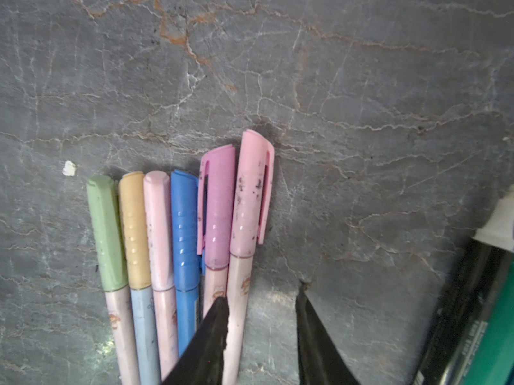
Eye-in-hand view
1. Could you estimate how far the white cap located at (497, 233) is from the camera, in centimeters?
9.7 centimeters.
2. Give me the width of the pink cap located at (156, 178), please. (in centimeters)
1.2 centimeters.
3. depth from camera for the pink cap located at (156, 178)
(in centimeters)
10.9 centimeters.
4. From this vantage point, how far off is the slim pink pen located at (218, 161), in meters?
0.105 meters.
